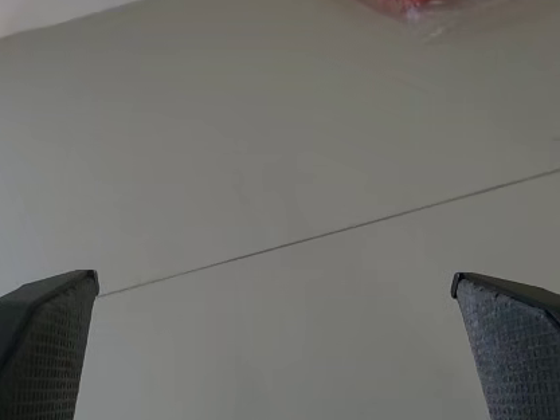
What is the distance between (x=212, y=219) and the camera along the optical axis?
310 mm

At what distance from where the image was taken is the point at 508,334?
87 millimetres

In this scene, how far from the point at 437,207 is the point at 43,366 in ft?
0.812

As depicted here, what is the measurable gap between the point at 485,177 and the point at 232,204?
0.462 feet

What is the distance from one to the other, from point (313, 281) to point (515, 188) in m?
0.118

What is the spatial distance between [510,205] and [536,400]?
0.719 feet

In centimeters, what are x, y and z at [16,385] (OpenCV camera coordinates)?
(-3.3, 2.2, 6.2)

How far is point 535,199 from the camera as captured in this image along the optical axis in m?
0.282

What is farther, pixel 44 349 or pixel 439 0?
pixel 439 0

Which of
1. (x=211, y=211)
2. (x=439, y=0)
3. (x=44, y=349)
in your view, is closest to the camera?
(x=44, y=349)

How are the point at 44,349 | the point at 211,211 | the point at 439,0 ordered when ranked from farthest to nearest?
the point at 439,0 → the point at 211,211 → the point at 44,349

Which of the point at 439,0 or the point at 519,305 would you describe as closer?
the point at 519,305

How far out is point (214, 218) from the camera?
12.26 inches

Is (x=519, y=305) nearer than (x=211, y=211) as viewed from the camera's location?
Yes

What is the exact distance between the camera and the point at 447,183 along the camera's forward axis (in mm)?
301

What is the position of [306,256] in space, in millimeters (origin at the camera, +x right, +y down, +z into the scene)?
(13, 25, 277)

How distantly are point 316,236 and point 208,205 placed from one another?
2.84 inches

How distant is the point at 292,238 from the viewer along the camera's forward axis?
29.0 cm

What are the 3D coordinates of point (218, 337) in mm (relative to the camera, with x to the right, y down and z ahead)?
(-29, 61, 246)

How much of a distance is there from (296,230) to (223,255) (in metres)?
0.042

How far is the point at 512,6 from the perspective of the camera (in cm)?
44.3

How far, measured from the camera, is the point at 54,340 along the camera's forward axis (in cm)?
7.5

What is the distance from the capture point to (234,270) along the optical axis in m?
0.278
